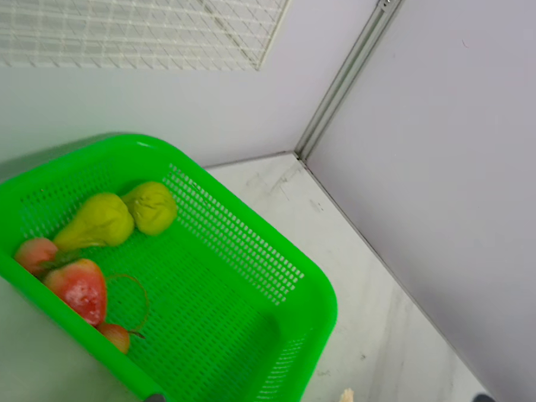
Sliding the red fruit at pixel <74, 281> straight sideways out of the frame, which way is the longer trip, right or left?
Answer: Right.
The red fruit at pixel <74, 281> sits toward which compass direction, east or west, if this photo was taken with the camera level and looking south?
Answer: East.
